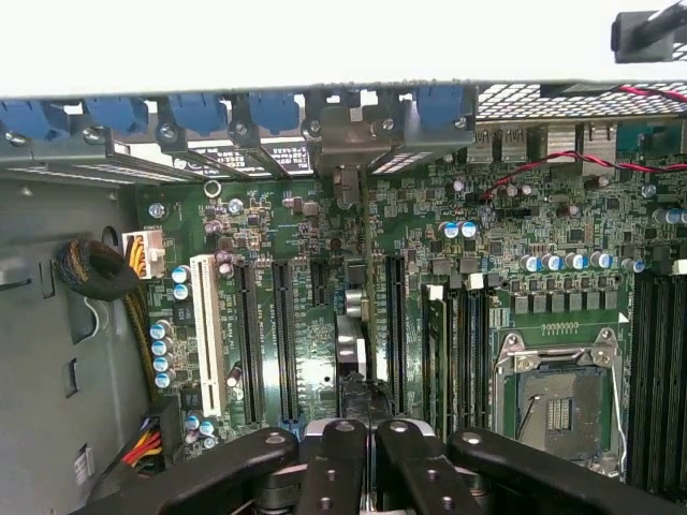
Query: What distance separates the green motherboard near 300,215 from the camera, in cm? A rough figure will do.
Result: The green motherboard near 300,215 sits about 23 cm away.
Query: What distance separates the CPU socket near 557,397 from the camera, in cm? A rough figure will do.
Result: The CPU socket near 557,397 sits about 24 cm away.
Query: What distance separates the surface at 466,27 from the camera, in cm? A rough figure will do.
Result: The surface at 466,27 sits about 8 cm away.
